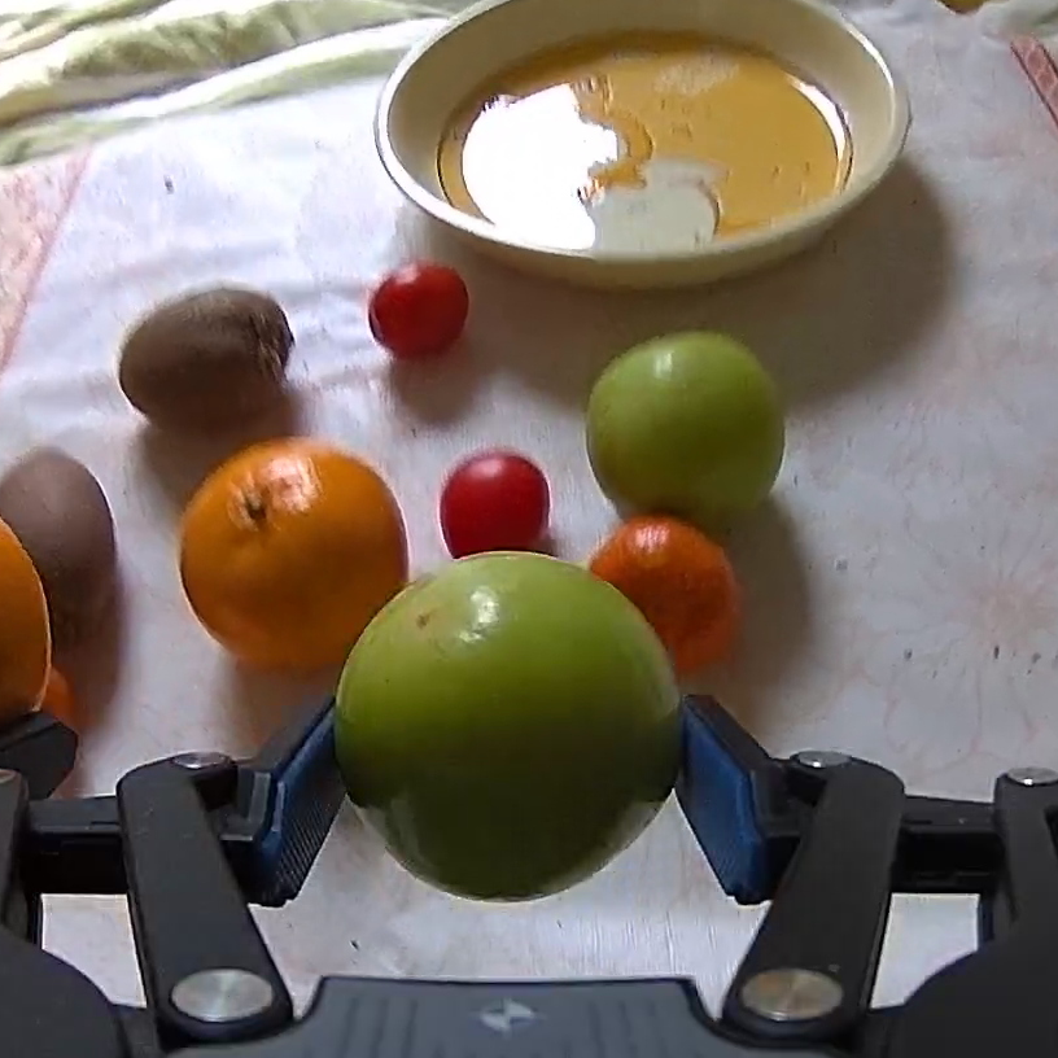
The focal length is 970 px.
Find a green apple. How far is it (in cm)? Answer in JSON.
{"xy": [506, 704], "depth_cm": 11.5}
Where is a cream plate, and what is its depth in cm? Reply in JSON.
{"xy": [485, 43], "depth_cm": 39.3}
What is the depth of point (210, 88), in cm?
79.8
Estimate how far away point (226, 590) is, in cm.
24.0
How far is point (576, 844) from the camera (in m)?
0.118
